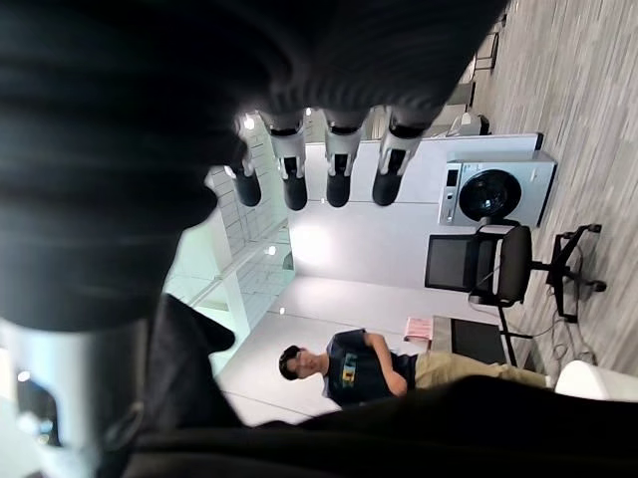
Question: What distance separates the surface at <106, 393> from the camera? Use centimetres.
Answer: ~7.9 centimetres

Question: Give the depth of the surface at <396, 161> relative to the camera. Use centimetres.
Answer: ~15.2 centimetres

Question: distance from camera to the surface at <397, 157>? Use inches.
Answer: ~5.8 inches

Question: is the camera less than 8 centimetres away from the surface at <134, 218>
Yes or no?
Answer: yes

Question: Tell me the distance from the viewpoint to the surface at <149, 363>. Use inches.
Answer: ~4.1 inches

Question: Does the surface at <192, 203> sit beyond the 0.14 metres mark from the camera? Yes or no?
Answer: no

